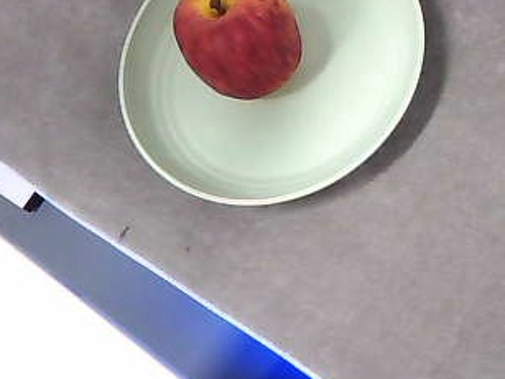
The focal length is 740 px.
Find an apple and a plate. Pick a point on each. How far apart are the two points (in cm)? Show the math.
Apple: at (237, 33), depth ≈ 42.5 cm
Plate: at (280, 145), depth ≈ 47.2 cm
Gap across the image ≈ 5.9 cm
Depth gap = 47.2 - 42.5 = 4.7 cm
Total distance = √(gap across the image² + depth gap²) = √(5.9² + 4.7²) = 7.5 cm
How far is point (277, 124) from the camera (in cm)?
47.7
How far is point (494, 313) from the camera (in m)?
0.421
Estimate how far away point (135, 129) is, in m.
0.473
